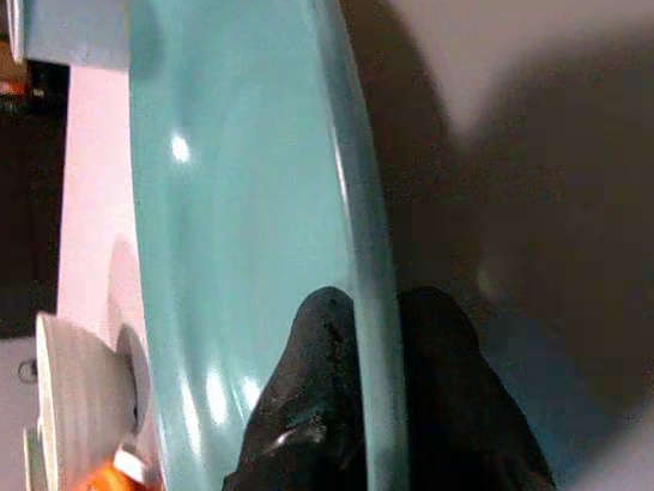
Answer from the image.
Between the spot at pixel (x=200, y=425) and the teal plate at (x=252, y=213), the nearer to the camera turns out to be the teal plate at (x=252, y=213).
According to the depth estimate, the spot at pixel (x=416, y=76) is 10.9 centimetres from the camera.
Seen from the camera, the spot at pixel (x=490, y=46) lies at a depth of 9.5 centimetres.
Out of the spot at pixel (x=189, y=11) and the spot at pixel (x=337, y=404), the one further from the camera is the spot at pixel (x=189, y=11).
